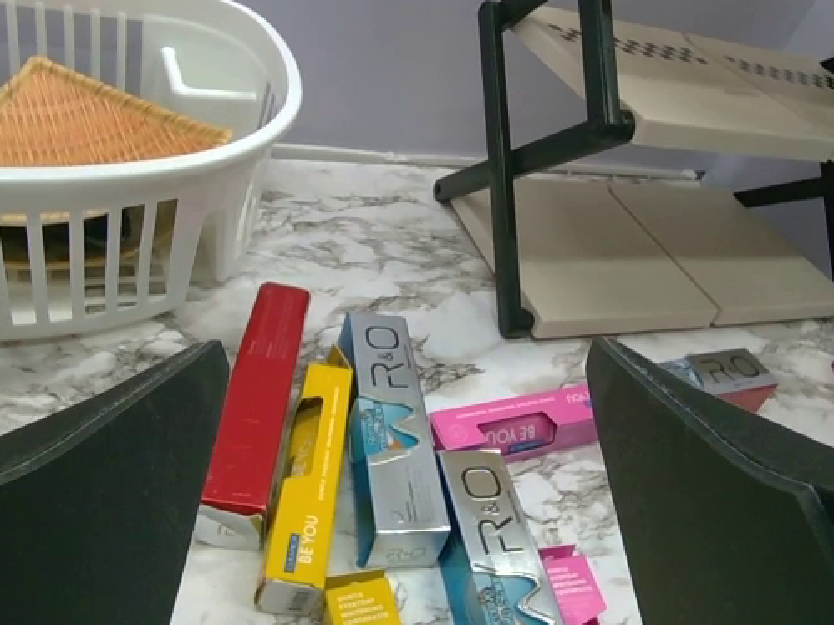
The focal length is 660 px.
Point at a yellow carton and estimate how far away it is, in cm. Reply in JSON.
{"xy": [301, 530], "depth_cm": 37.1}
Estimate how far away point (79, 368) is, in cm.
45.6
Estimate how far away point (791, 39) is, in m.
0.934
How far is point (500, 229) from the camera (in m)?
0.606
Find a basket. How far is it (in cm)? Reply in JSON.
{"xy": [67, 249], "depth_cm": 42.9}
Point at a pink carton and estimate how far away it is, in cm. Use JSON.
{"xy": [532, 425], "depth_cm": 49.4}
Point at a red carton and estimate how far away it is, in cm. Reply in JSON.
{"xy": [246, 455], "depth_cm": 38.7}
